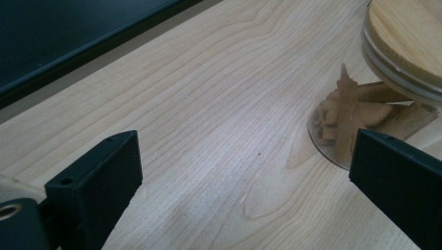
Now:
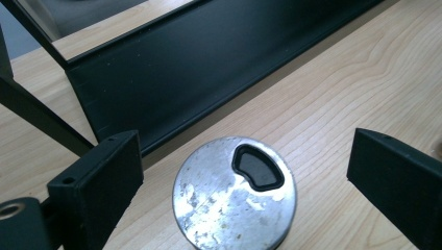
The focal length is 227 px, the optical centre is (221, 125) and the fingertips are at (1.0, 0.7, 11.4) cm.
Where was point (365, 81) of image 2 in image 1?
[247, 42]
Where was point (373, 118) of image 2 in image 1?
[249, 84]
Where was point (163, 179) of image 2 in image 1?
out of view
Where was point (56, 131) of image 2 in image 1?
out of view
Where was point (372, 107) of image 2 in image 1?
[250, 72]
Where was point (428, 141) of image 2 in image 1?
[306, 109]
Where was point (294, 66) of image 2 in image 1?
[166, 26]
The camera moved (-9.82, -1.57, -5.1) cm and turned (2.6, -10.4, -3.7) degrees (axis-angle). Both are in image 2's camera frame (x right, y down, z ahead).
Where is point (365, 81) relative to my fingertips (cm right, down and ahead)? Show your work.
Same point in image 1: (247, 42)
Lens distortion: small
With the camera's turn undone = (247, 42) rotated by (-2.6, 10.4, 3.7) degrees = (295, 54)
Disparity in x = 295 − 365 = -70 px
Pixels from centre = 295 − 221 = 74 px
Depth = (focal length × move right − pixels from centre × move ahead) ÷ disparity = (227 × (-9.82) − 74 × (-5.1)) ÷ (-70) = (-2229.14 − (-377.4)) ÷ (-70) = -1851.74 ÷ (-70) = 26.5 cm
Right of the camera ≈ 17.0 cm
Down from the camera ≈ -5.1 cm
From the fingertips = (right, down, depth) − fingertips = (17.0, -5.1, 26.5) − (1.0, 0.7, 11.4) = (16.0, -5.8, 15.1) cm
Is that point where the fingertips would close? no
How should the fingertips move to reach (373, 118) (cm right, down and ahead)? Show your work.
Same point in image 1: (249, 84)
Lens distortion: small
With the camera's turn undone = (249, 84) rotated by (-2.6, 10.4, 3.7) degrees = (294, 96)
Disparity in x = 294 − 373 = -79 px
Pixels from centre = 294 − 221 = 73 px
Depth = (focal length × move right − pixels from centre × move ahead) ÷ disparity = (227 × (-9.82) − 73 × (-5.1)) ÷ (-79) = (-2229.14 − (-372.3)) ÷ (-79) = -1856.84 ÷ (-79) = 23.5 cm
Right of the camera ≈ 16.0 cm
Down from the camera ≈ -0.8 cm
From the fingertips = (right, down, depth) − fingertips = (16.0, -0.8, 23.5) − (1.0, 0.7, 11.4) = (15.0, -1.5, 12.1) cm
Is that point where the fingertips would close? no
